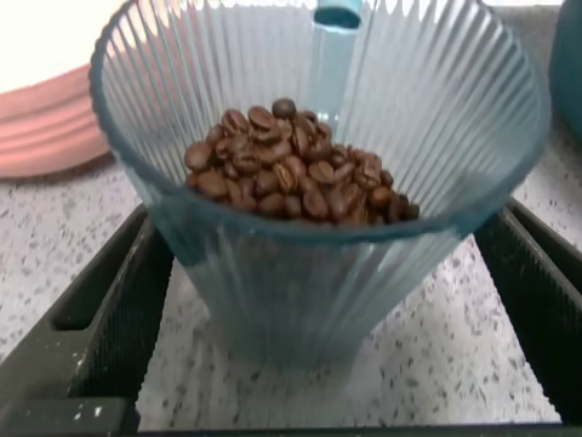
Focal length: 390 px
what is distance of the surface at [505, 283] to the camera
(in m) About 0.101 m
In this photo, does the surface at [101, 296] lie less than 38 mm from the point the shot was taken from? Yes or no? No
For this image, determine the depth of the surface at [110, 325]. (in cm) About 7.6 cm
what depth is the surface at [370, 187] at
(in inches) About 4.9 in
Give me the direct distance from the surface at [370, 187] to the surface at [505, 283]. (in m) About 0.046 m
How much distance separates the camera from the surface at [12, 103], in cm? About 12.4 cm
